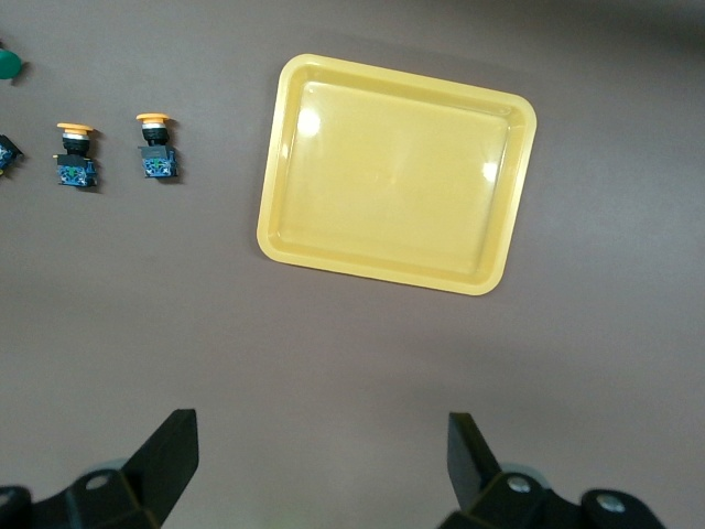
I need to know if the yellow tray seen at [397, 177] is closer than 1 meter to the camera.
yes
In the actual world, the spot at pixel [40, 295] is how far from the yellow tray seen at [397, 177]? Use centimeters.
52.4 centimeters
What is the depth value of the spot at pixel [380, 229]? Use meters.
0.588 meters
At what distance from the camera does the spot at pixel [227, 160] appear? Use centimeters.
57.0 centimeters
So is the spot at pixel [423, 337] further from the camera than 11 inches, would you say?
yes
